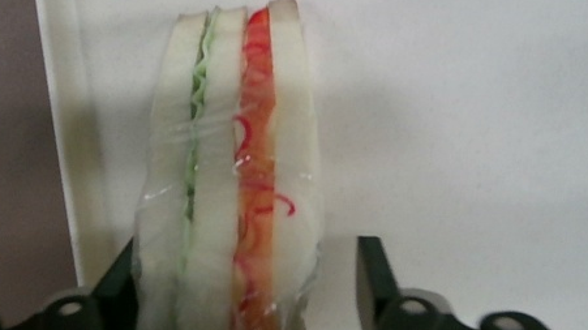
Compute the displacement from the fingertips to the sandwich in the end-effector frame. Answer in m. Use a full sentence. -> I can touch the sandwich with my fingertips by moving 0.006 metres left, 0.025 metres up and 0.021 metres back.
